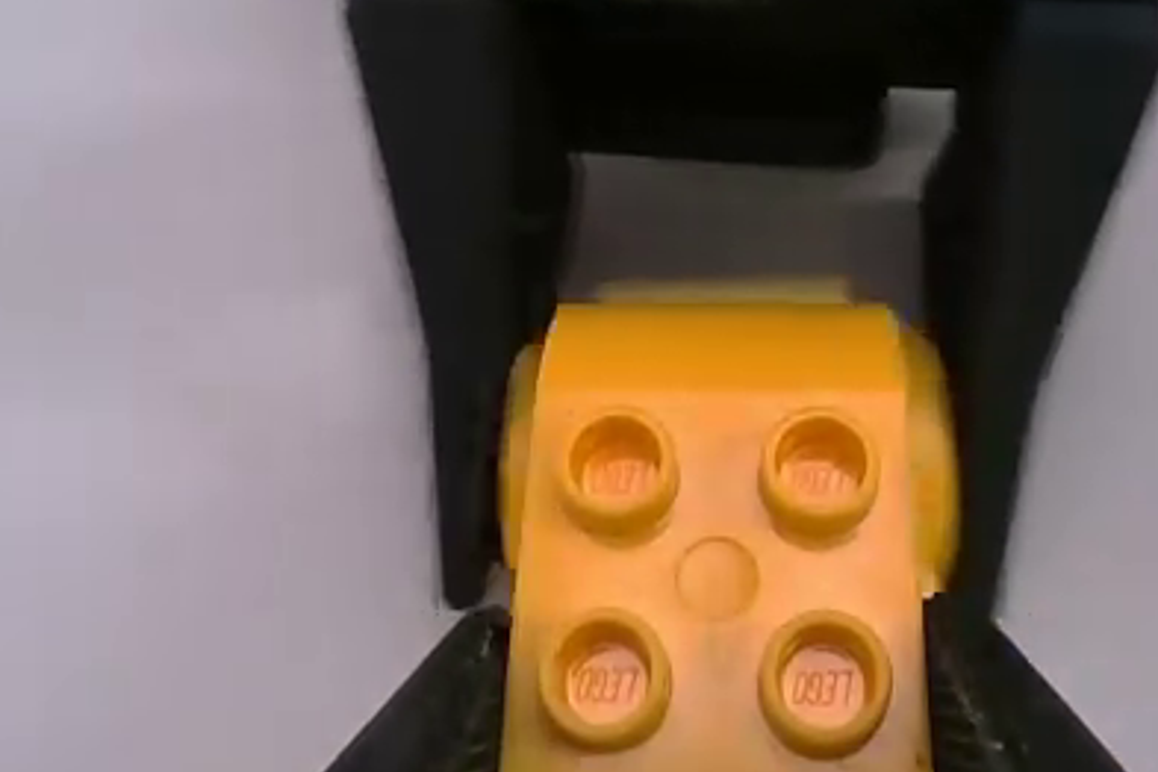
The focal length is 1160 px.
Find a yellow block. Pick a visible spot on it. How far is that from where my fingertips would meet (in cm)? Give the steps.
Where the fingertips would meet: at (729, 667), depth ≈ 9.5 cm
Yellow block: at (729, 475), depth ≈ 9.4 cm
Ahead = object depth - fingertip depth = 9.4 - 9.5 = -0.1 cm
Right of the fingertips ≈ 0.0 cm
Down from the fingertips ≈ -1.6 cm
Straight-line distance = √(ahead² + right² + down²) = √((-0.1)² + 0.0² + (-1.6)²) = 1.6 cm
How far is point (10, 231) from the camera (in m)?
0.204
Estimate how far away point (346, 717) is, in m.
0.154
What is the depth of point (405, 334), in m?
0.190
